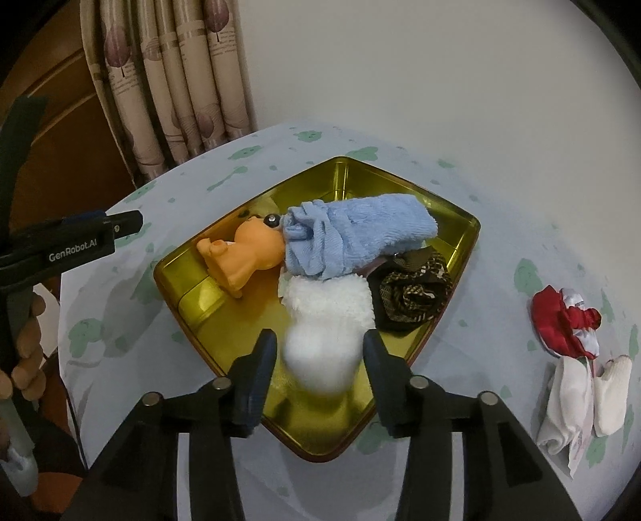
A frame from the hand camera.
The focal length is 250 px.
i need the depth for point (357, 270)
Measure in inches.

6.4 in

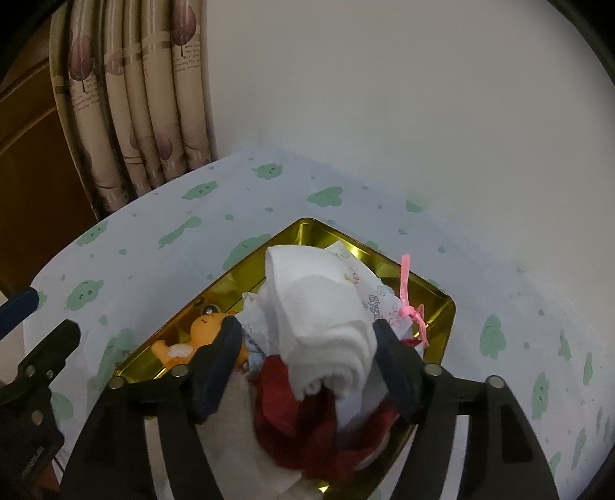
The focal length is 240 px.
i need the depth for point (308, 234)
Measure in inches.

9.8 in

